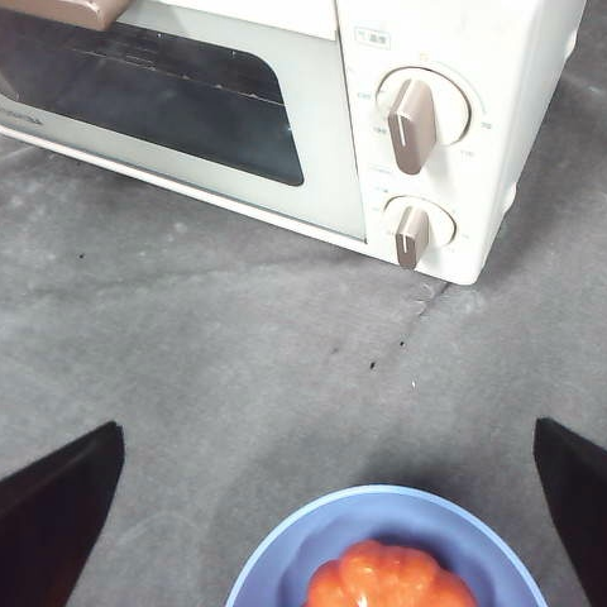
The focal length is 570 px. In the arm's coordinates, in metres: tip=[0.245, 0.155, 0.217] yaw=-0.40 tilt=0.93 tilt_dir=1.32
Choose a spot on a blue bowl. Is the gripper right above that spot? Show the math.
Blue bowl: pixel (392, 515)
Where the gripper would land: (390, 542)
Offset right in the image ≈ 0.000 m
Offset up in the image ≈ 0.014 m
Image right, in the arm's axes = (cos(yaw), sin(yaw)) = (cos(-0.40), sin(-0.40)) = (0.921, -0.389)
Image up, in the arm's axes = (-sin(yaw), cos(yaw)) = (0.389, 0.921)
Move = offset right × image right + offset up × image up = 0.000 × (0.921, -0.389) + 0.014 × (0.389, 0.921) = (0.005, 0.013) m
New position = tip + move = (0.245, 0.155) + (0.005, 0.013) = (0.250, 0.168) m
Length of the move = √(0.005² + 0.013²) = 0.014 m
Lined up (within 0.02 m)? 0.014 < 0.02, so yes
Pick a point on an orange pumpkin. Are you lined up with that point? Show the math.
Orange pumpkin: pixel (376, 574)
Where the gripper would land: (390, 542)
Offset right in the image ≈ -0.005 m
Offset up in the image ≈ -0.013 m
Image right, in the arm's axes = (cos(yaw), sin(yaw)) = (cos(-0.40), sin(-0.40)) = (0.921, -0.389)
Image up, in the arm's axes = (-sin(yaw), cos(yaw)) = (0.389, 0.921)
Move = offset right × image right + offset up × image up = -0.005 × (0.921, -0.389) + (-0.013) × (0.389, 0.921) = (-0.010, -0.010) m
New position = tip + move = (0.245, 0.155) + (-0.010, -0.010) = (0.235, 0.145) m
Length of the move = √((-0.010)² + (-0.010)²) = 0.014 m
Lined up (within 0.02 m)? 0.014 < 0.02, so yes
